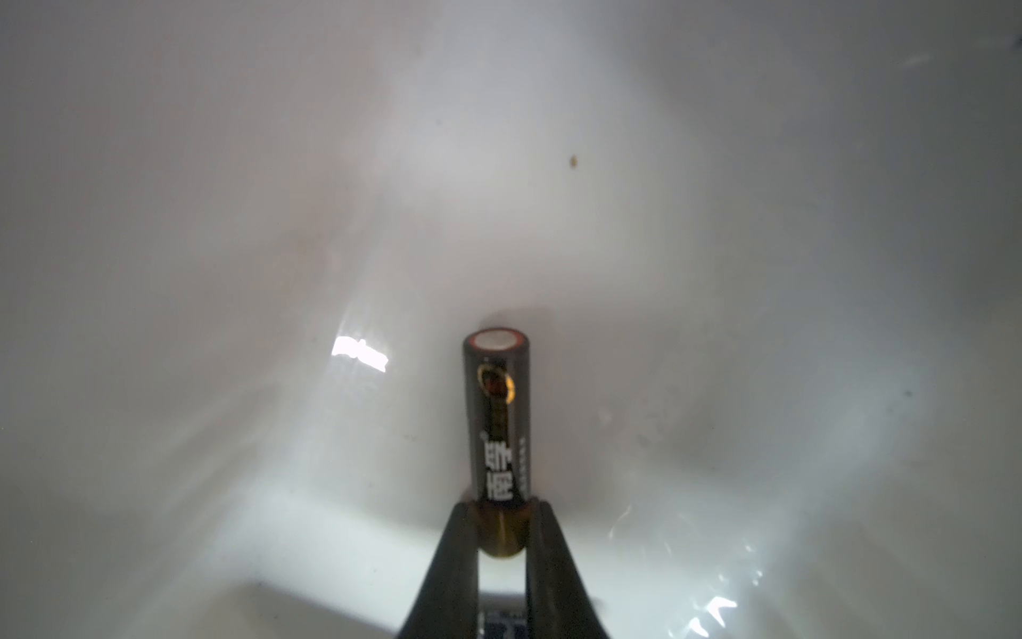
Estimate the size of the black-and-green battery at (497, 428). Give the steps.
True size ≈ 5.3 cm
Endpoints: (495, 328), (501, 556)
Size in the image = √((501 - 495)² + (556 - 328)²) = 228 px
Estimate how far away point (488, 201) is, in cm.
7.0
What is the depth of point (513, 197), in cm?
7.0
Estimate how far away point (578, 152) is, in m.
0.068
